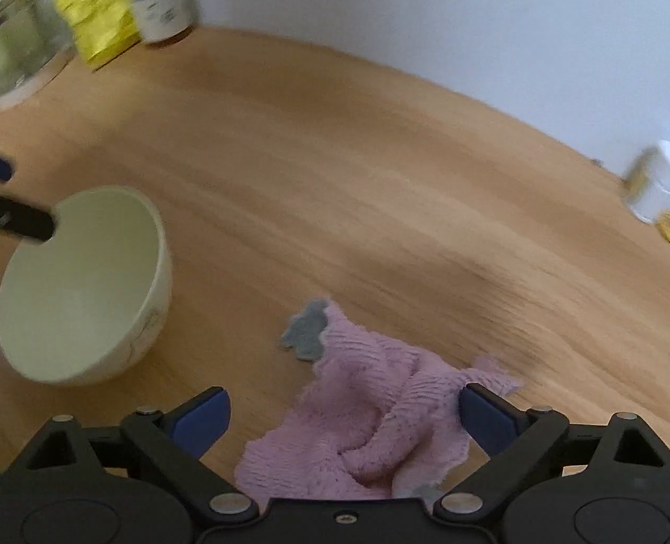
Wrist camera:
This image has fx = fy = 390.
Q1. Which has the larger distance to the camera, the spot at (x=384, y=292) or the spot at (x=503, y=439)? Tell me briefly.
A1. That would be the spot at (x=384, y=292).

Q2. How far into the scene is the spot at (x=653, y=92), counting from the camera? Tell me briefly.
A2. Approximately 213mm.

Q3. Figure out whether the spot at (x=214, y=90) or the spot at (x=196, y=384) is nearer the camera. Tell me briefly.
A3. Should be the spot at (x=196, y=384).

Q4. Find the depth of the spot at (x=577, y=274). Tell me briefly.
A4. It's 248mm away.

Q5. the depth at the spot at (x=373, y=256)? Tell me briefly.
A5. That's 257mm.

